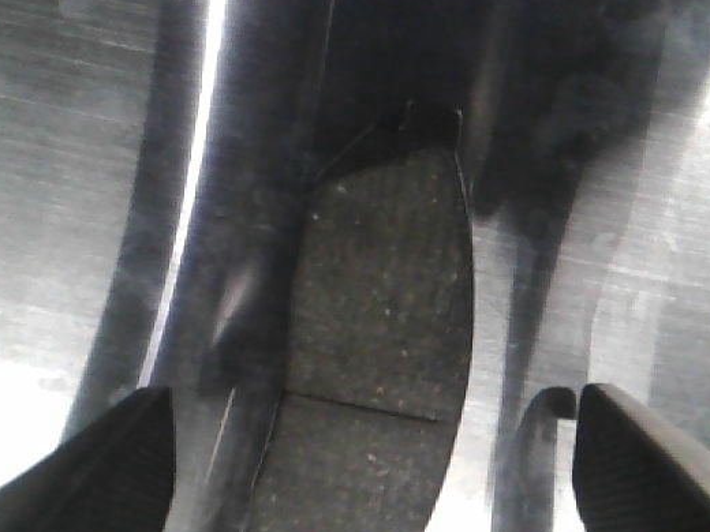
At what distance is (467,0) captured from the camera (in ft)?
0.44

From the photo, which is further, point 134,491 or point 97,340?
point 97,340

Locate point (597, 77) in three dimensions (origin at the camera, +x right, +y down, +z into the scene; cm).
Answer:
(4.9, -3.8, 13.5)

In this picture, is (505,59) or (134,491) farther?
(505,59)

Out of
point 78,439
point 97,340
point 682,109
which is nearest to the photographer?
point 78,439

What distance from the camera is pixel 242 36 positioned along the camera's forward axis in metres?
0.14

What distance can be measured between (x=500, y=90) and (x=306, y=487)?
0.09m

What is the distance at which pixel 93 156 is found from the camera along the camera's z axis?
5.79 inches

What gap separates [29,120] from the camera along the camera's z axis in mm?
147

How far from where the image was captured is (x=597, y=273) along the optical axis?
14.1cm

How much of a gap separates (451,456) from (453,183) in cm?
6.2

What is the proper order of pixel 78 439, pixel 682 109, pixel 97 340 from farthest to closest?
pixel 97 340 > pixel 682 109 > pixel 78 439

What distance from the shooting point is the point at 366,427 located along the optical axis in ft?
0.46

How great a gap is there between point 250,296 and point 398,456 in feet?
0.15

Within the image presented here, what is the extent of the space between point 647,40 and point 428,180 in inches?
2.04

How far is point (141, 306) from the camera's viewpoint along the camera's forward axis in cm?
15.2

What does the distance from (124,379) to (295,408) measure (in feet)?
0.14

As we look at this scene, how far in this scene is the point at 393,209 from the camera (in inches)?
5.21

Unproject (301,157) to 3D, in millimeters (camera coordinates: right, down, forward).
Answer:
(-11, -23, 143)

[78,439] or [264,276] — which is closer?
[78,439]

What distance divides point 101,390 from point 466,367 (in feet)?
0.27

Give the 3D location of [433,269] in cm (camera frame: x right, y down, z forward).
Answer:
(1.5, 0.1, 13.2)

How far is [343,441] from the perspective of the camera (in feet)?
0.47
